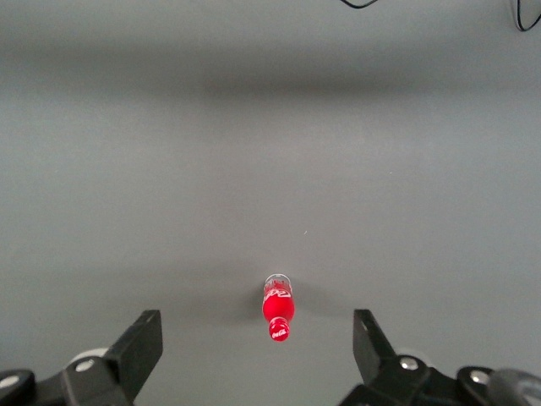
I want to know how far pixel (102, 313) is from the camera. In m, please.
0.649 m
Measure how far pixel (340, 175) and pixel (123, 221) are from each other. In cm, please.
41.3 cm
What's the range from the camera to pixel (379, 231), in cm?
63.3 cm
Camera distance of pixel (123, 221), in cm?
63.1 cm
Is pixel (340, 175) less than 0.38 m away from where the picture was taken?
no
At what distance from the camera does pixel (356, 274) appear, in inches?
25.2 in
